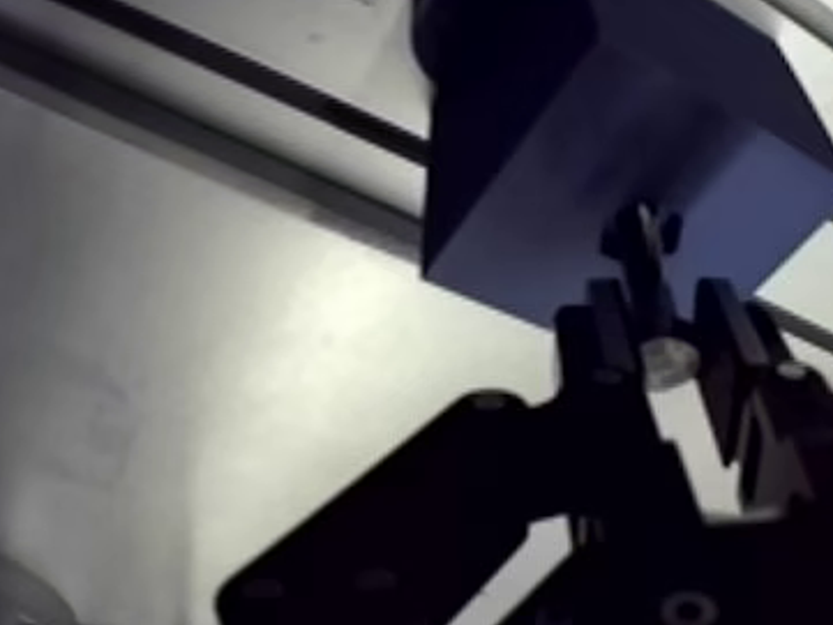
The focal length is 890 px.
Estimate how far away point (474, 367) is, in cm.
31.7
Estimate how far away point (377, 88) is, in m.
0.25
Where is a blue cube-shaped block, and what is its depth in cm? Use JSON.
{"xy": [619, 100], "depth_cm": 17.5}
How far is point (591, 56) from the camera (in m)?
0.17
